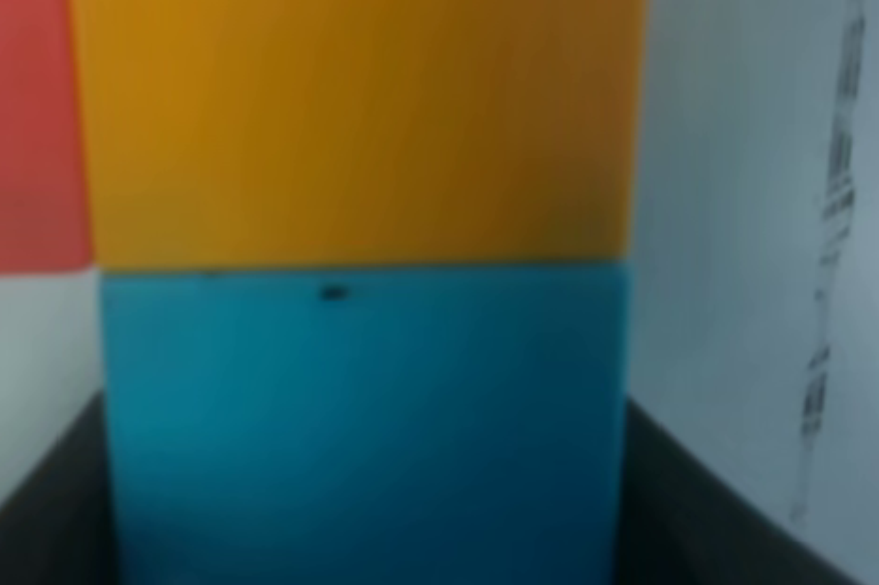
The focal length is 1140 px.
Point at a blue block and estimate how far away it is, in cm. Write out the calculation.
Position in the image: (339, 433)
Opposite edges: (110, 433), (620, 433)
Size in the image = 620 − 110 = 510 px
True size ≈ 4.1 cm
Distance = focal length × true size / size in the image = 1140 × 4.1 / 510 = 9.2 cm
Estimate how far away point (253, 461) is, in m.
0.09
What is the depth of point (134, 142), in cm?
8.5
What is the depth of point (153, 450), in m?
0.09
